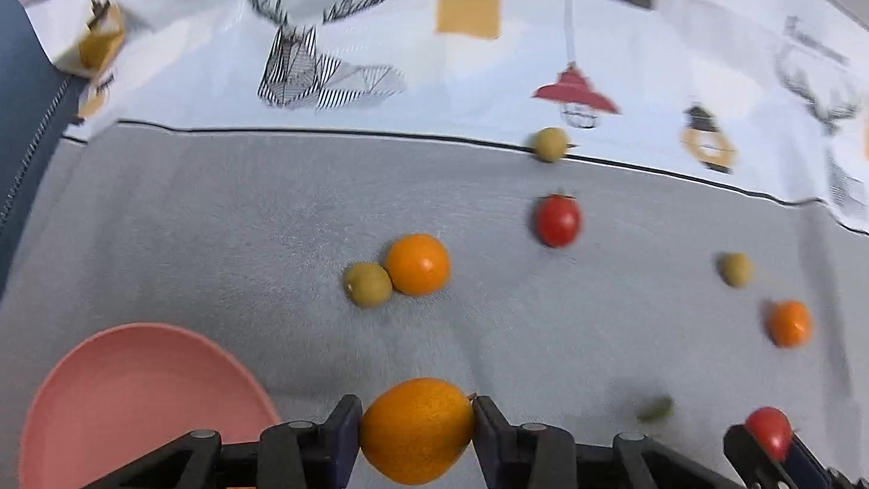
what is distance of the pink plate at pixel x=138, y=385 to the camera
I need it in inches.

9.3 inches

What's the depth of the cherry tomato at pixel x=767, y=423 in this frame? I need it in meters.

0.166 meters

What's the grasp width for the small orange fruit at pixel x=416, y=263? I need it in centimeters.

3.7 centimeters

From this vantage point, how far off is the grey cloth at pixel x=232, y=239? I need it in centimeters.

29.0 centimeters

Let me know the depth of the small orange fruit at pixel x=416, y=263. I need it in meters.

0.266 meters

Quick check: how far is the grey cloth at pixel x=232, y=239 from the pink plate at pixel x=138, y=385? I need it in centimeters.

11.9 centimeters

